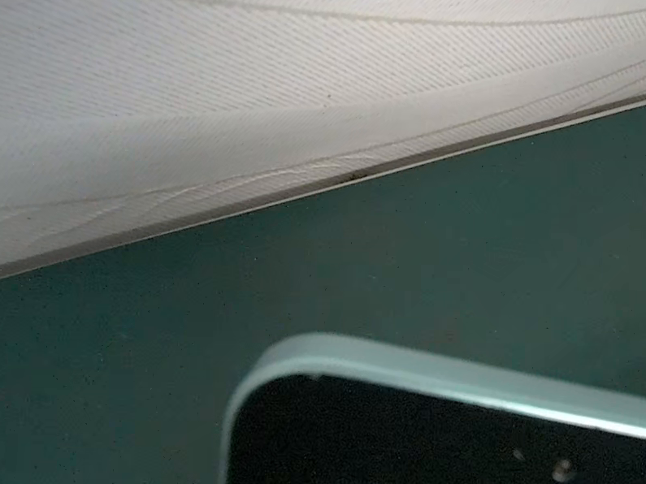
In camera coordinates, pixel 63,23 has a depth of 8 inches.
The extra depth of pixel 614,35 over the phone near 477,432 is 8 inches.
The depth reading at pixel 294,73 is 9 inches.
